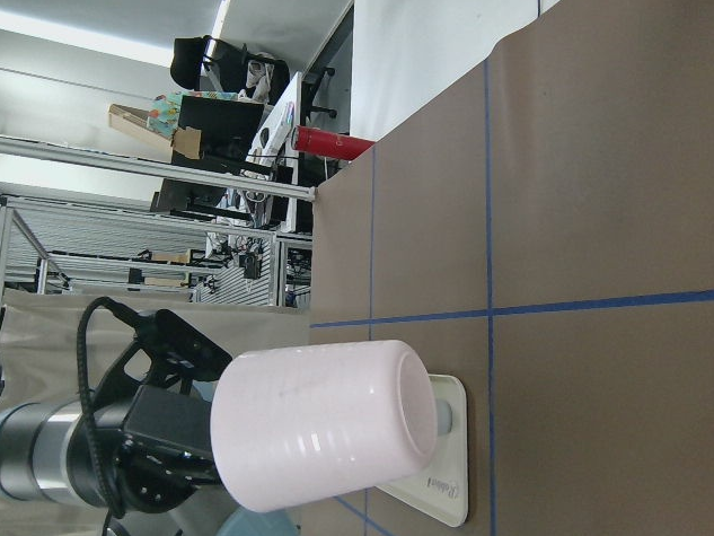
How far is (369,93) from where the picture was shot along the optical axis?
148.5 cm

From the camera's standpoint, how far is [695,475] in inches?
18.46

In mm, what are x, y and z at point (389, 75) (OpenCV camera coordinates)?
(86, -508, 1371)

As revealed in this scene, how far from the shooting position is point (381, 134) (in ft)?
4.53

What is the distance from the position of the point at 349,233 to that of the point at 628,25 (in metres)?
0.78

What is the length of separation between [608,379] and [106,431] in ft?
1.60

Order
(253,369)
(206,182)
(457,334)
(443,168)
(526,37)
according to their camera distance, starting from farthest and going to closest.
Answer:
(206,182) > (443,168) > (457,334) > (526,37) > (253,369)

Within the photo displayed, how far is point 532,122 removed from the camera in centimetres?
70.6

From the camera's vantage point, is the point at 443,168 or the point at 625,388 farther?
the point at 443,168

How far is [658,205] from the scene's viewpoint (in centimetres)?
52.8

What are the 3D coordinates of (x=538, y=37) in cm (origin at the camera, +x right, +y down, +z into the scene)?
(24.8, -31.5, 71.1)

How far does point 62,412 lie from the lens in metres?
0.37

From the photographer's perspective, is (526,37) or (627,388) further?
(526,37)

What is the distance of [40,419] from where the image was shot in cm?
36.8

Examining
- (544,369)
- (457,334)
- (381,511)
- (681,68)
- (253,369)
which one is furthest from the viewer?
(381,511)

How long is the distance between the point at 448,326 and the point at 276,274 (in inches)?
51.69

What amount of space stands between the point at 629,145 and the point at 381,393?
483 mm

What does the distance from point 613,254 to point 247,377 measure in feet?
1.53

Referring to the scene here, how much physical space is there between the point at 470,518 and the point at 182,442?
582 millimetres

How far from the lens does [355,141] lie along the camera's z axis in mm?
1385

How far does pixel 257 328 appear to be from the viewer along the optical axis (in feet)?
6.50

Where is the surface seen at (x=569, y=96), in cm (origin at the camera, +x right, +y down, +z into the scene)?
(26.5, -21.4, 65.0)

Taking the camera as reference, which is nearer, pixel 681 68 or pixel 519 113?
pixel 681 68
